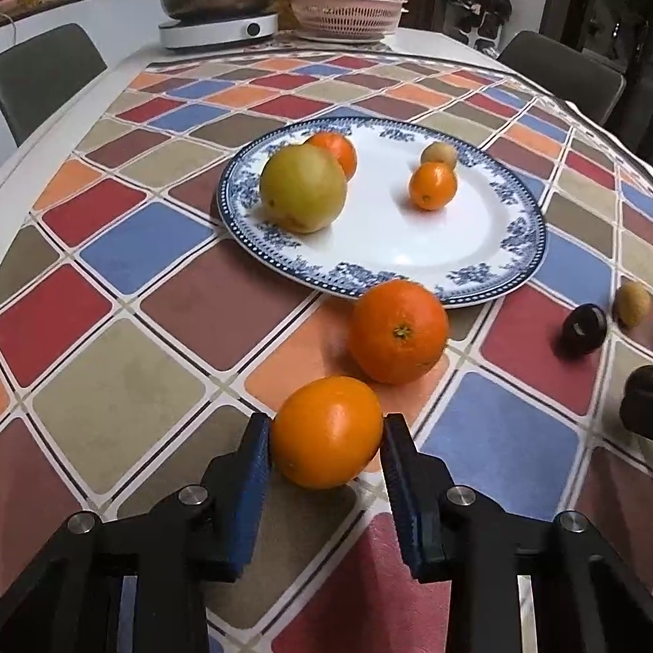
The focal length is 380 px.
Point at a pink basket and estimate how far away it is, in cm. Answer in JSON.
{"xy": [345, 13], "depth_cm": 52.4}
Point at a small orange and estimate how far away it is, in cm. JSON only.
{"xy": [328, 428], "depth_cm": 10.1}
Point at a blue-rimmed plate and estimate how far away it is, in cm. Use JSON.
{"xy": [486, 271], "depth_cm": 19.2}
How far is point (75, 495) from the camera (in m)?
0.120
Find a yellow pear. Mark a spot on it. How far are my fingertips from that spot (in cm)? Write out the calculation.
Where the fingertips would meet: at (325, 427), depth ≈ 13.1 cm
Yellow pear: at (302, 187), depth ≈ 18.4 cm
Ahead = object depth − fingertip depth = 18.4 − 13.1 = 5.3 cm
Right of the fingertips ≈ -1.2 cm
Down from the fingertips ≈ -10.5 cm
Distance = √(ahead² + right² + down²) = √(5.3² + (-1.2)² + (-10.5)²) = 11.8 cm
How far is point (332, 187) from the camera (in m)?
0.192
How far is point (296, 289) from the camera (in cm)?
19.2
